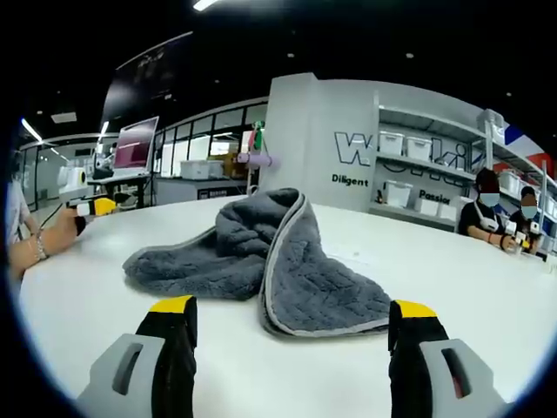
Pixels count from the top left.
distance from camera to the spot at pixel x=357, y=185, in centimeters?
241.3 centimeters
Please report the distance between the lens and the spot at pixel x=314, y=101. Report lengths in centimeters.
236.5 centimeters
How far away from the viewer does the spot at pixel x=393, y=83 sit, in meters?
1.848 meters
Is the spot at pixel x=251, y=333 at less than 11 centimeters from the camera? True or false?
False
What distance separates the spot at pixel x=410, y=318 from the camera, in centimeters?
7.2 centimeters
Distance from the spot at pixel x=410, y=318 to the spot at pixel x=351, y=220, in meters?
0.636 meters
